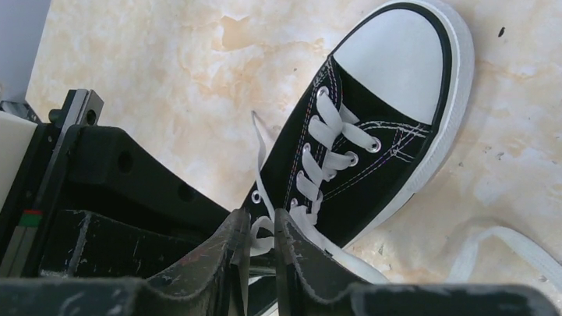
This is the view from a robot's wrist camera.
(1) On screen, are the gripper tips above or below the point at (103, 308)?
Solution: above
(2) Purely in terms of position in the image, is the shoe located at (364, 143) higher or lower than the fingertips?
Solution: higher
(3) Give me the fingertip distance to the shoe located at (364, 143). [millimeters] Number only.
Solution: 77
